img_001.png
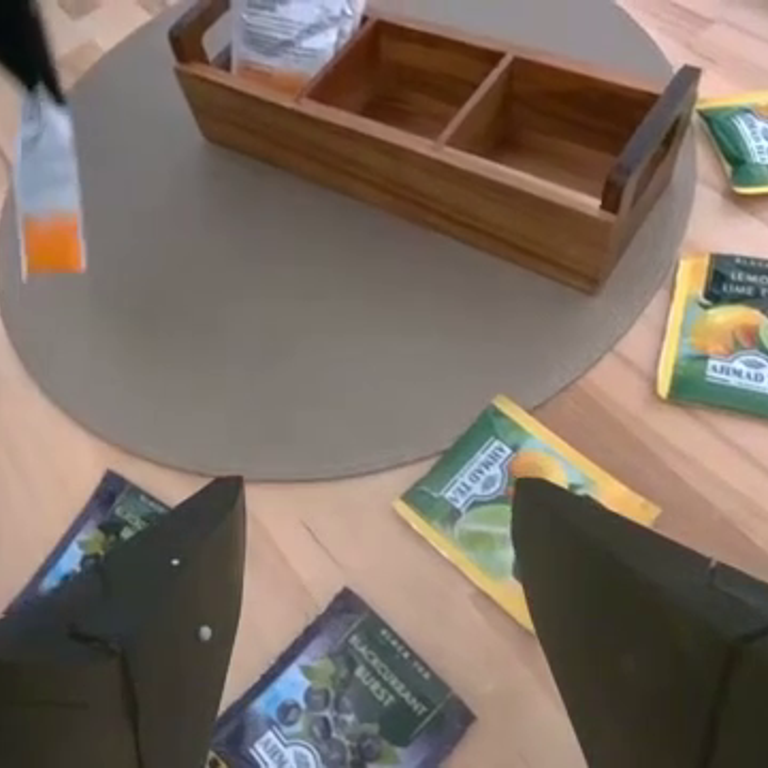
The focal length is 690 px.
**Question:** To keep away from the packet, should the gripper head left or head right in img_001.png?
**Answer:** Right

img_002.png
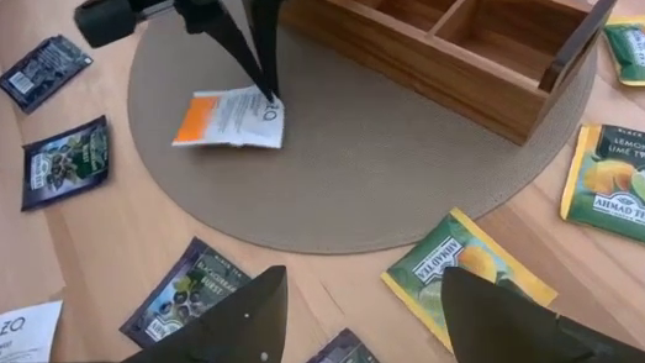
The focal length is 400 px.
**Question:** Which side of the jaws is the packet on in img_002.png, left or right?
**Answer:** Right

